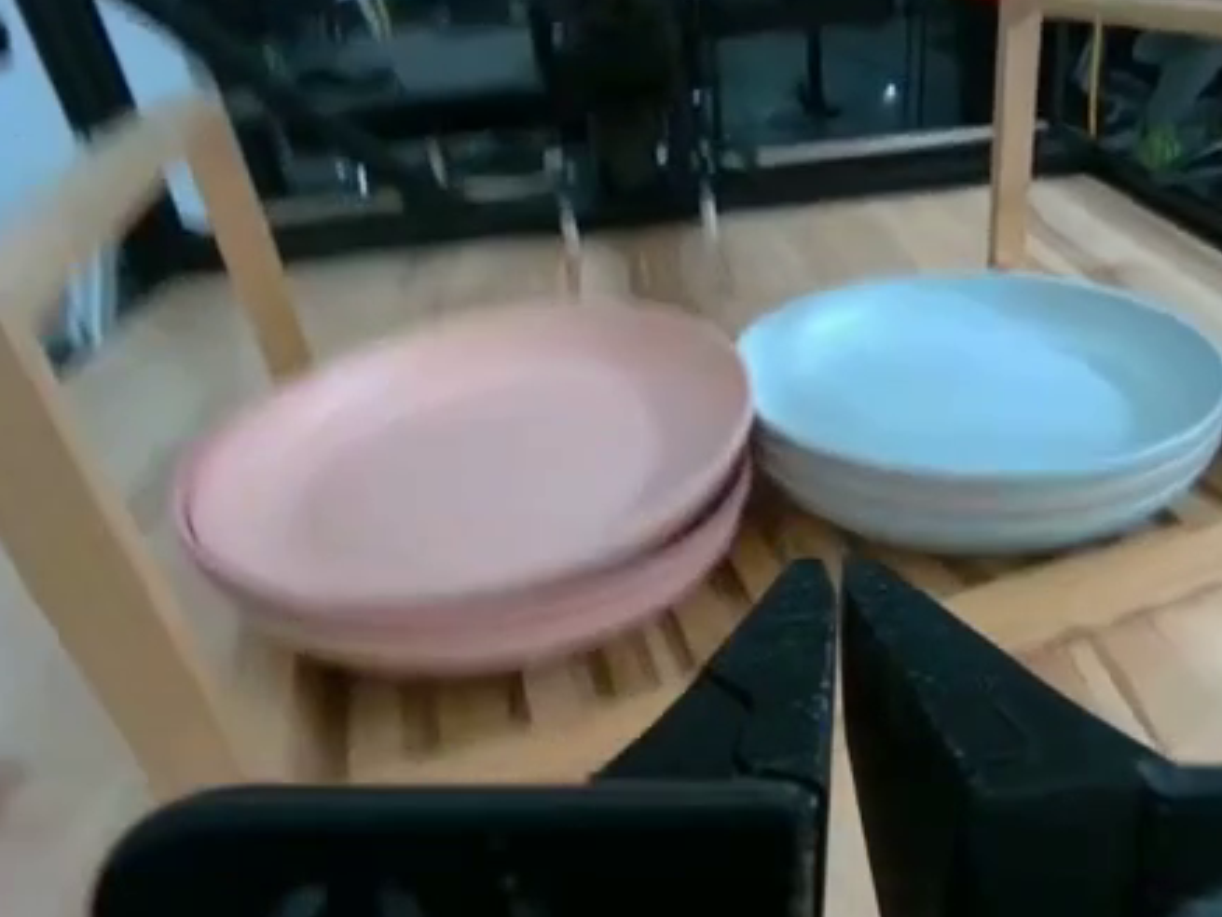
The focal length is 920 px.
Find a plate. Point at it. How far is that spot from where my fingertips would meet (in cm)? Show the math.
Where the fingertips would meet: pixel (837, 593), depth ≈ 10.9 cm
Plate: pixel (501, 448), depth ≈ 36.1 cm
Ahead = object depth − fingertip depth = 36.1 − 10.9 = 25.2 cm
Right of the fingertips ≈ -10.8 cm
Down from the fingertips ≈ -1.4 cm
Straight-line distance = √(ahead² + right² + down²) = √(25.2² + (-10.8)² + (-1.4)²) = 27.5 cm
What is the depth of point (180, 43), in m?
0.610
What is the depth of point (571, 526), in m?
0.320
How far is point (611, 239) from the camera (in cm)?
68.0
